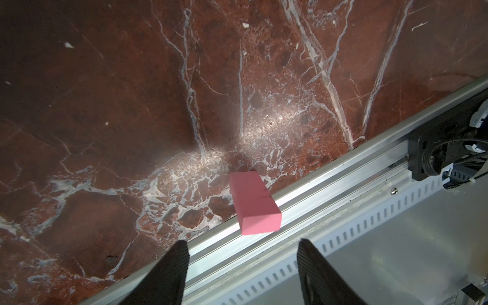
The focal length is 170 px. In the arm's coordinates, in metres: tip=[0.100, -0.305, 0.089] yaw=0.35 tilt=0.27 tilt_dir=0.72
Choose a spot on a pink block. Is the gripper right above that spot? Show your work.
Pink block: pixel (258, 212)
Where the gripper would land: (230, 206)
Gap right in the image ≈ 0.017 m
Gap up in the image ≈ 0.002 m
Image right, in the arm's axes = (cos(yaw), sin(yaw)) = (cos(0.35), sin(0.35)) = (0.939, 0.343)
Image up, in the arm's axes = (-sin(yaw), cos(yaw)) = (-0.343, 0.939)
Move = gap right × image right + gap up × image up = 0.017 × (0.939, 0.343) + 0.002 × (-0.343, 0.939) = (0.015, 0.008) m
Target = tip + move = (0.100, -0.305) + (0.015, 0.008) = (0.115, -0.297) m
Distance to move = √(0.015² + 0.008²) = 0.017 m
Lined up (within 0.02 m)? 0.017 < 0.02, so yes
